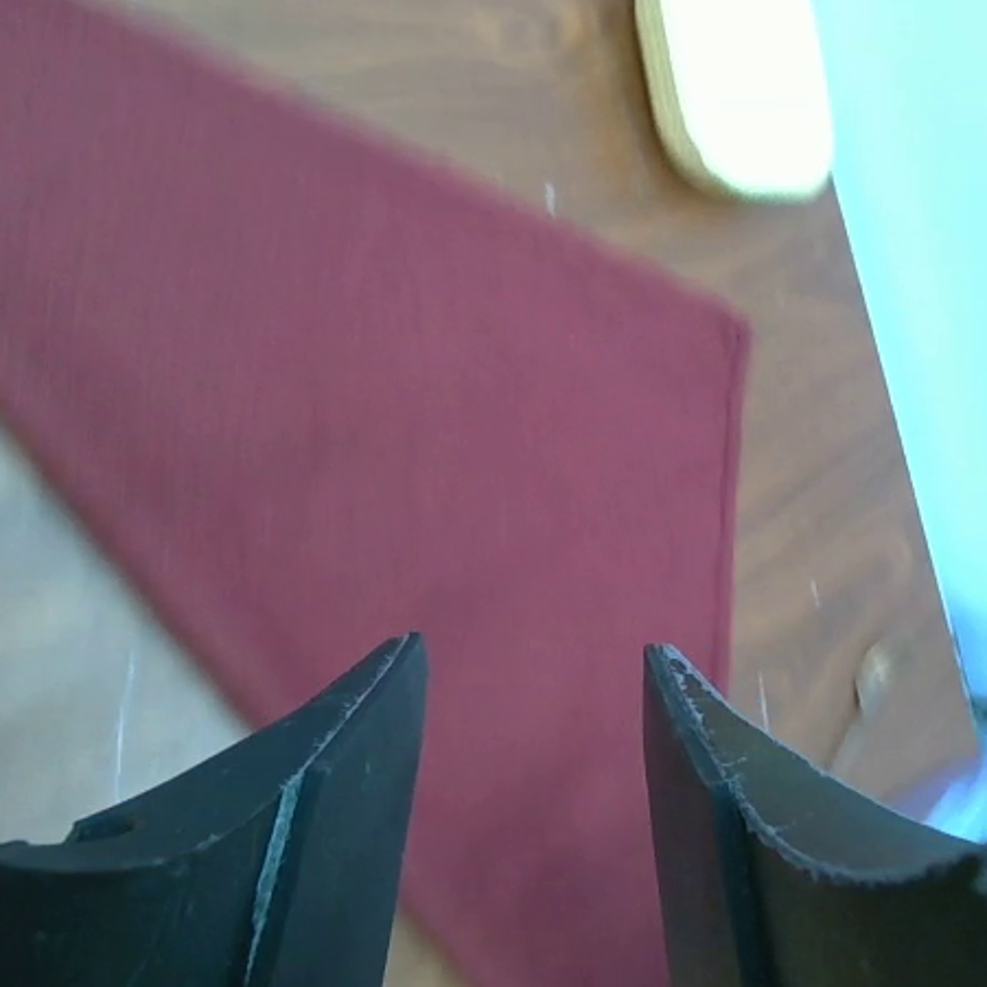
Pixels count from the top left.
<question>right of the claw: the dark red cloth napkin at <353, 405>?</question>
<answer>No.</answer>
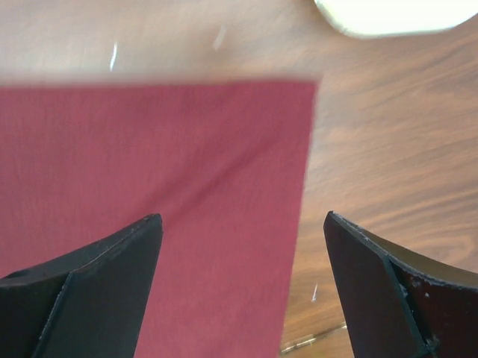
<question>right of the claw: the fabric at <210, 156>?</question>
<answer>No.</answer>
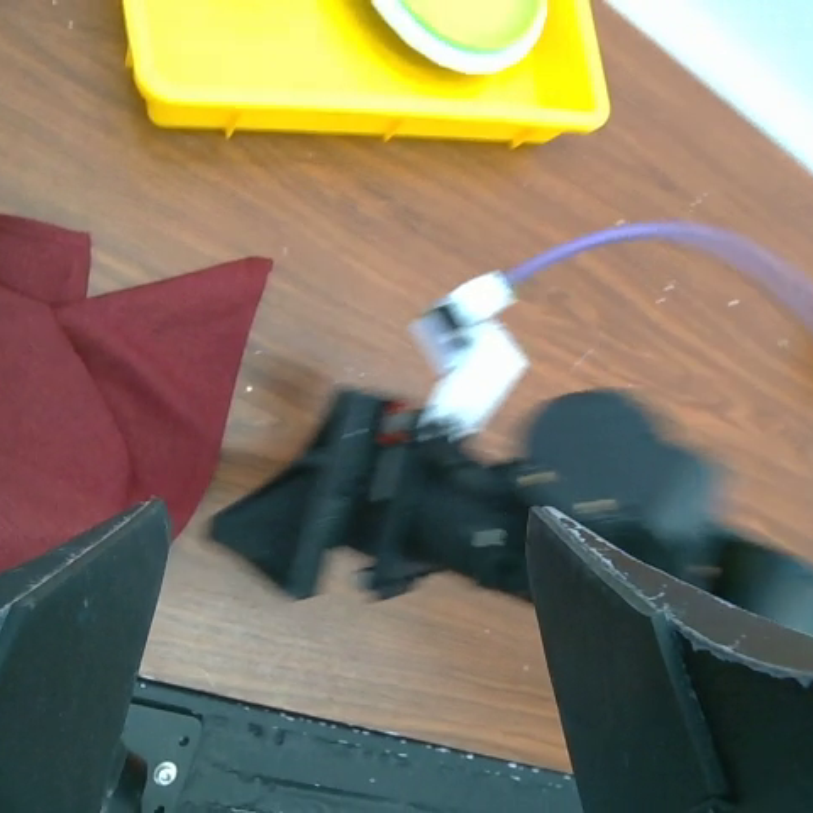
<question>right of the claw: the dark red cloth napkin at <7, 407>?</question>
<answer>No.</answer>
